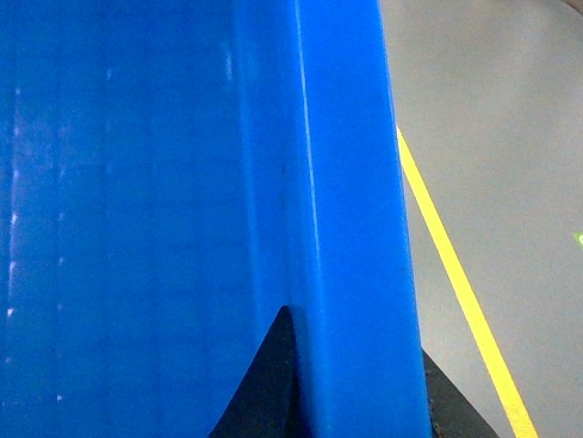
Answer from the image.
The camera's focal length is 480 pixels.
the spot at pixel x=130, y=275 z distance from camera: 21.2 cm
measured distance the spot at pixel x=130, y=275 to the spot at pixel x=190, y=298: 2.8 cm
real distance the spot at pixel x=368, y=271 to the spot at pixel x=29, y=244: 19.1 cm
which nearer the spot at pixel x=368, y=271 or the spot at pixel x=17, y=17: the spot at pixel x=368, y=271
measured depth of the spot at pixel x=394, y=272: 6.9 cm
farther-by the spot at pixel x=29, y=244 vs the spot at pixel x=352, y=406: 14.7 cm
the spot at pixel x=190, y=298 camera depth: 21.3 cm
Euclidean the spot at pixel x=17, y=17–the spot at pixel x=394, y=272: 24.1 cm
